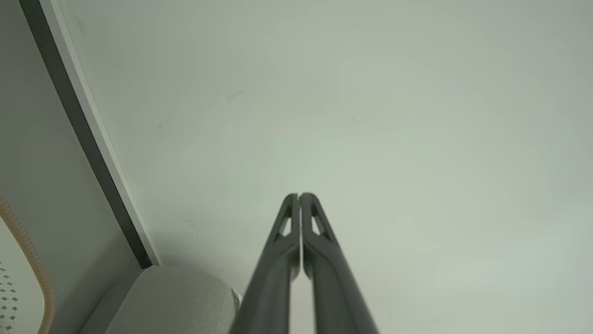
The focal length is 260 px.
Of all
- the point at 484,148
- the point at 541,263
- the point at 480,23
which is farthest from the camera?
the point at 541,263

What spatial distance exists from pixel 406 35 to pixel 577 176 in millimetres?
565

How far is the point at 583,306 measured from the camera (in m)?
0.888

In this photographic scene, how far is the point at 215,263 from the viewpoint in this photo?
31.65 inches

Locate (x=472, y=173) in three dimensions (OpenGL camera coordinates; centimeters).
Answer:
(41.9, -1.7, -61.9)

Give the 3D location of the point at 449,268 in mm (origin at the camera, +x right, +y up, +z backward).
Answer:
(474, -316, -791)

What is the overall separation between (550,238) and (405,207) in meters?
0.453

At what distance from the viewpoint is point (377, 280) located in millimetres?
828

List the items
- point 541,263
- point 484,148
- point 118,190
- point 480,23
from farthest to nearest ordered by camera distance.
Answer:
point 541,263 → point 118,190 → point 484,148 → point 480,23

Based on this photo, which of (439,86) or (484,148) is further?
(484,148)

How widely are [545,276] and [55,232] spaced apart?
1.351 meters

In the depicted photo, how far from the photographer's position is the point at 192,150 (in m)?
0.603

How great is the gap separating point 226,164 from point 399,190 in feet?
1.398

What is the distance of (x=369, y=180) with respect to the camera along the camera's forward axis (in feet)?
2.086

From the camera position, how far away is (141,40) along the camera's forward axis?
0.485m

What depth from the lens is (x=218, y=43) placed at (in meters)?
0.487

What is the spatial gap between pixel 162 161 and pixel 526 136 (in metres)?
0.827

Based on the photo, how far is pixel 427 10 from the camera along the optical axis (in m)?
0.456

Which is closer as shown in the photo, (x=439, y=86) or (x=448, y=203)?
(x=439, y=86)

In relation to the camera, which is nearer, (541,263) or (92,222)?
(92,222)

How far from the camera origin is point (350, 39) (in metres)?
0.481

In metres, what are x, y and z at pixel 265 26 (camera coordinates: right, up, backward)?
(-0.055, 0.248, -0.473)

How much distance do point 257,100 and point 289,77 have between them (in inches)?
3.14
